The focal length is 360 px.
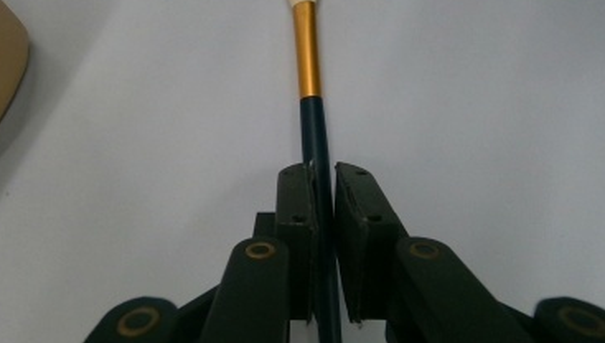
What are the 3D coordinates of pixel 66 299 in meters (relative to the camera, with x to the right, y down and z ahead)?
(-0.070, 0.038, 0.102)

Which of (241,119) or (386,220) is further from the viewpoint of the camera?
(241,119)

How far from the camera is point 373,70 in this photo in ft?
0.392

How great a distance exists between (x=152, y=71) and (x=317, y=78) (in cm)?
5.6

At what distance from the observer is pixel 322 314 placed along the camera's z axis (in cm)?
8.9

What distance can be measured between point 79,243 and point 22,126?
0.150 ft

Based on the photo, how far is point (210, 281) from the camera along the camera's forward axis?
0.104 metres

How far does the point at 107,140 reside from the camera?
0.113m

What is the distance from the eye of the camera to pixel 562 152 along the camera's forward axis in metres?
0.113

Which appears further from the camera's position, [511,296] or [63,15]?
[63,15]

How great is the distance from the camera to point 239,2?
0.411ft

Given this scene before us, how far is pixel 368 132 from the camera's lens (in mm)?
115

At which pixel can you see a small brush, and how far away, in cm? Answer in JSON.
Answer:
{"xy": [310, 83], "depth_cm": 11.3}

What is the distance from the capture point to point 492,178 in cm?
11.1

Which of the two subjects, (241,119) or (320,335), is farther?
(241,119)

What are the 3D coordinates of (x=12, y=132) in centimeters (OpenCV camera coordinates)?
(-9.7, -1.3, 11.4)
